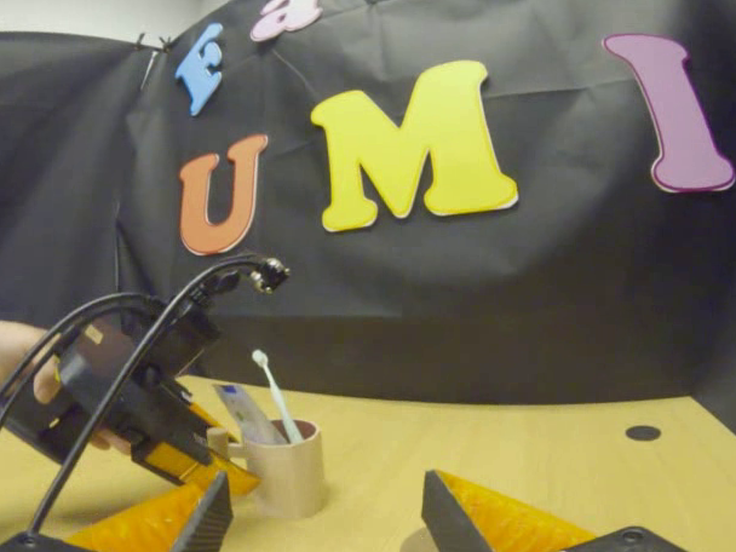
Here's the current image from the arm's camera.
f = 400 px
Operator: Tell me how far it is between pixel x=343, y=120 and the cup @ x=291, y=477.
Robot: 69.4 cm
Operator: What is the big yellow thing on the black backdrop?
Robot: It is a cut-out letter M.
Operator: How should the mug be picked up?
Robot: Grip it gently by its handle or around its sides and keep it upright so nothing inside falls out.
Operator: If I drew a straight line from pixel x=207, y=53 to pixel x=50, y=104, how long would it be?
Robot: 53.8 cm
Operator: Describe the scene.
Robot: A mug holding a toothbrush and a tube stands on a light wooden table, with a hand holding a black and orange gripper device beside it. Behind the table hangs a black sheet decorated with colourful letters. Two more orange-padded gripper fingers show at the bottom edge.
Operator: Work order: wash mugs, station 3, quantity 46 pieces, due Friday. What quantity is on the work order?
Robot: 46 pieces
